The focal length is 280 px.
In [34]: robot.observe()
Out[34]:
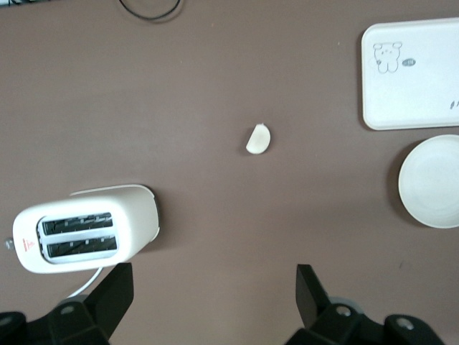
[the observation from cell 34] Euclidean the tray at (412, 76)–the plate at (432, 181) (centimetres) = 23.1
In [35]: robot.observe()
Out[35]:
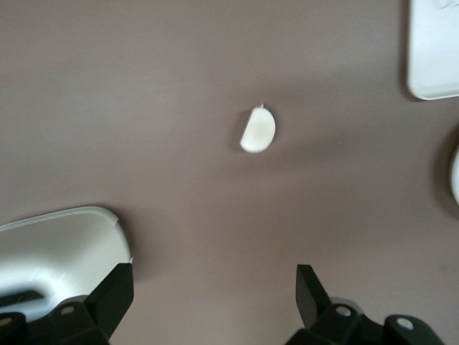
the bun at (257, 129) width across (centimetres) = 4.3
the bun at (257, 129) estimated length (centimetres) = 6.4
